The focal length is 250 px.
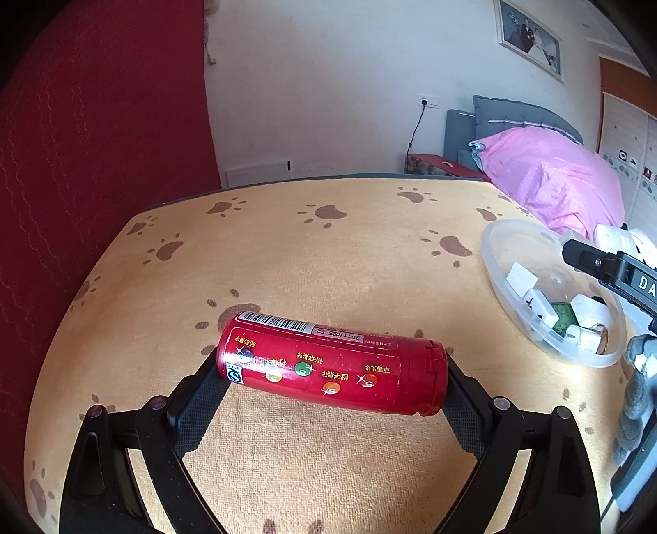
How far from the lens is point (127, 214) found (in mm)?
393

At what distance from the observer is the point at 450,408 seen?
0.08 m

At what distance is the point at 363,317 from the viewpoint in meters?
0.20

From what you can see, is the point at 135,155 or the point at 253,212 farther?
the point at 135,155

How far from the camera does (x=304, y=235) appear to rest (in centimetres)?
28.7

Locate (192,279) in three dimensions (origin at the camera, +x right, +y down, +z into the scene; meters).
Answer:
(-0.142, 0.000, 0.236)

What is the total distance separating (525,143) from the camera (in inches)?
40.20

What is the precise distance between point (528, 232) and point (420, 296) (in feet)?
0.69

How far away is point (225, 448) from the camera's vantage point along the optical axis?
12.1 cm

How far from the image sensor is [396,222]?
30.8 centimetres

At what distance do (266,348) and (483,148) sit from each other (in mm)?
1704

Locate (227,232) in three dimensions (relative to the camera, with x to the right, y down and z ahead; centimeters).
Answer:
(-12.9, -5.9, 30.1)

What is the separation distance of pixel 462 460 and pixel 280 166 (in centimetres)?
161.5

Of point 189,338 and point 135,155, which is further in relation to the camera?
point 135,155

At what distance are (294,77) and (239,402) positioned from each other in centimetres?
158.0

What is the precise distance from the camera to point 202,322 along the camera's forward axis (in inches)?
7.69

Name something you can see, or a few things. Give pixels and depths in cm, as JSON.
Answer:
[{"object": "table", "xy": [328, 254], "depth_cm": 26.0}, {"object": "red can", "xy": [332, 363], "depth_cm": 8.6}]
